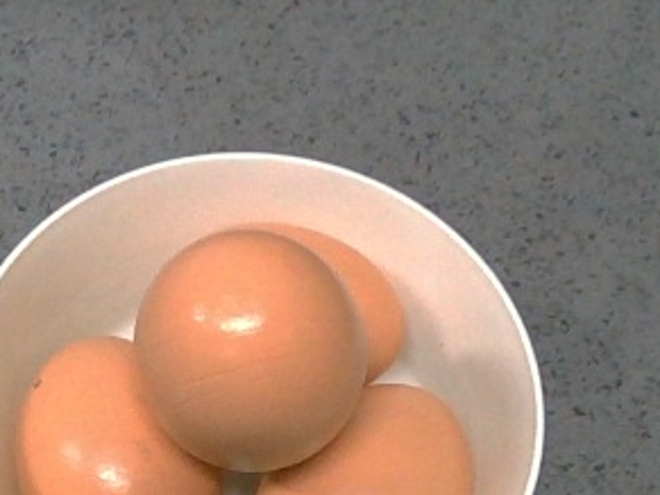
Query: How do pixel (357, 169) and pixel (91, 334) compare, which is closer to the camera?
A: pixel (357, 169)
B: pixel (91, 334)
Result: B: pixel (91, 334)
Query: I want the one farther from the camera, pixel (7, 103) or pixel (82, 228).
A: pixel (7, 103)
B: pixel (82, 228)
Result: A: pixel (7, 103)
Query: what is distance of pixel (488, 412) to the camera
A: 19.9 cm
B: 29.6 cm
Result: A: 19.9 cm
Query: Let me know whether pixel (248, 219) is farther from the camera than 40 cm.
A: Yes
B: No
Result: B: No
Query: Estimate how far from the lens pixel (250, 105) is.
A: 49.9 cm
B: 29.6 cm
Result: B: 29.6 cm
